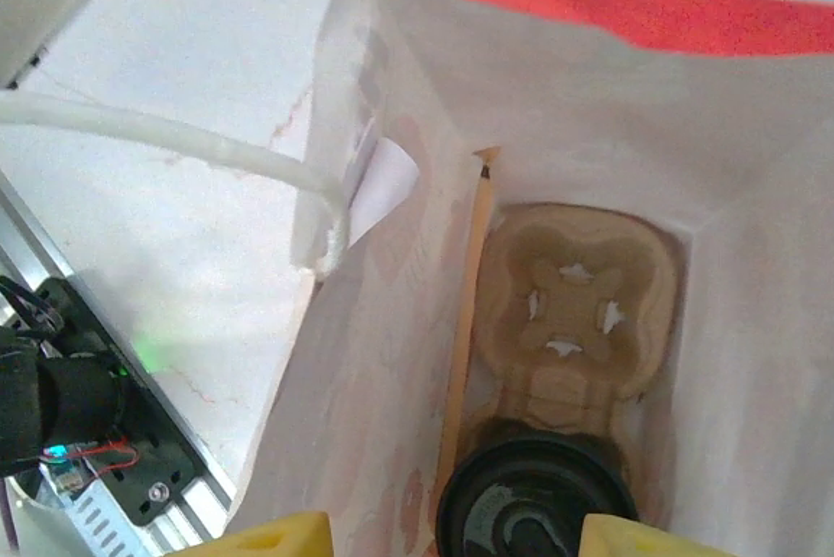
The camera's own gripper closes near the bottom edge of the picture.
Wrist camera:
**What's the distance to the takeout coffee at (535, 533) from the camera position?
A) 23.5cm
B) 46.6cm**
A

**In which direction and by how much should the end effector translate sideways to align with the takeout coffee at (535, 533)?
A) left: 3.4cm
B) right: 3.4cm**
B

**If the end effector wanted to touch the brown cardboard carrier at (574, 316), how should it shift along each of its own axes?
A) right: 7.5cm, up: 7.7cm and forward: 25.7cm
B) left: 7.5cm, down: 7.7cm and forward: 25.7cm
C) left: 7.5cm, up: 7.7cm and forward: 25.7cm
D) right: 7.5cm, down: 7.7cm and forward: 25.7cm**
D

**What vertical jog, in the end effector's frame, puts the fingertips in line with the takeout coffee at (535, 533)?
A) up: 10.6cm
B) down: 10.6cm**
B

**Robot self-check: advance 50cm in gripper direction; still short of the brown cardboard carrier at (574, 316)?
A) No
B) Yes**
A

